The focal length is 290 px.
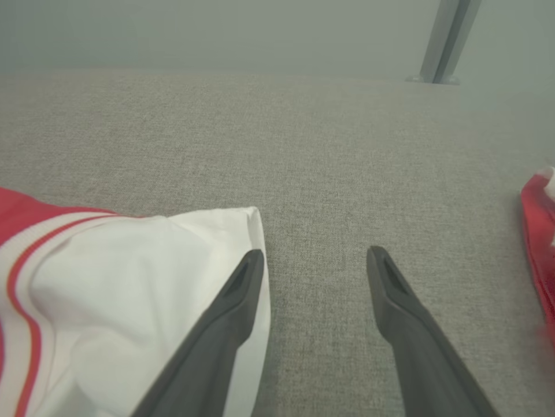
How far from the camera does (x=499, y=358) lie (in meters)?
0.109

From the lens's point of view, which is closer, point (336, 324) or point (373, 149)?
point (336, 324)

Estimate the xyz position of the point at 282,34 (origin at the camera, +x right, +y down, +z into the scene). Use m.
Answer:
(0.011, -0.314, 0.517)

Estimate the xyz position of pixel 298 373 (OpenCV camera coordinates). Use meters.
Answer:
(0.008, 0.066, 0.114)

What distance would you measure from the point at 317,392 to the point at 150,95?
0.855 feet

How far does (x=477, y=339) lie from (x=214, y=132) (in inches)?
7.93

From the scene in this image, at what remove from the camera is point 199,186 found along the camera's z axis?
0.181 m

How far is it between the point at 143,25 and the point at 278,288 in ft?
1.975

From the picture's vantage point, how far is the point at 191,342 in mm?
70

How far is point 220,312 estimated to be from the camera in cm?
7.9

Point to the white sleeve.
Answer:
(132, 278)

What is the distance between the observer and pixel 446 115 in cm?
22.4

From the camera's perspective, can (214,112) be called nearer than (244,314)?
No

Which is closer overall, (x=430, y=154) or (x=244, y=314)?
(x=244, y=314)

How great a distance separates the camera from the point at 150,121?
232 mm

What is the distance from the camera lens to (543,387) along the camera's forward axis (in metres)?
0.101

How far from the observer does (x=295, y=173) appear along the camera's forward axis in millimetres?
185

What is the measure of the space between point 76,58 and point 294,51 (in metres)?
0.449
